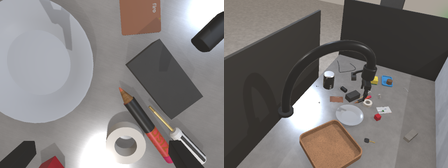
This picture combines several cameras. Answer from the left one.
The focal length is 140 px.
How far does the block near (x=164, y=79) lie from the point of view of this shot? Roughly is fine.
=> 17 centimeters.
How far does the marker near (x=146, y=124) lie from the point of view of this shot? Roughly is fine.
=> 19 centimeters.
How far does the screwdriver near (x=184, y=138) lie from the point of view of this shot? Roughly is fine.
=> 20 centimeters.
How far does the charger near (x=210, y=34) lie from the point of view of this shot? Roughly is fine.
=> 17 centimeters.
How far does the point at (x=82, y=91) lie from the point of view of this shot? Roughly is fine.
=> 19 centimeters.
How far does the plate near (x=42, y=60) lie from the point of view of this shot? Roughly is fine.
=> 20 centimeters.
